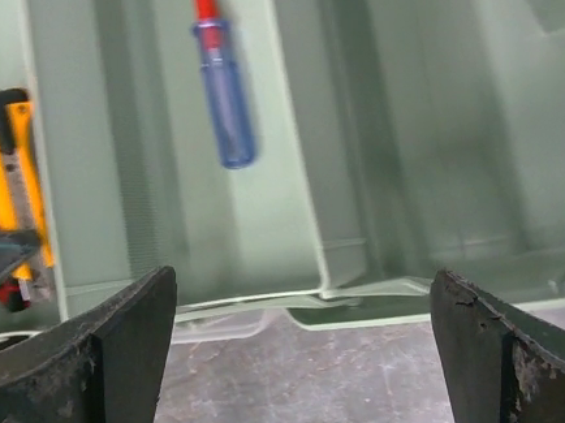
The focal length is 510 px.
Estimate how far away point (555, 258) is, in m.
0.328
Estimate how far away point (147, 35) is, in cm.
38.0
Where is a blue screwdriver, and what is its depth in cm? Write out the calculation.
Location: (220, 69)
Edge pixels: (197, 41), (229, 34)
Size in the image = √((229 − 197)² + (41 − 34)²) = 33 px
Physical size ≈ 2.1 cm
Distance from the camera = focal length × physical size / size in the image = 510 × 2.1 / 33 = 32.5 cm
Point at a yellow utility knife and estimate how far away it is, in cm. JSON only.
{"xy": [0, 115], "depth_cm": 32.5}
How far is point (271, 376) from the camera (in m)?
0.485
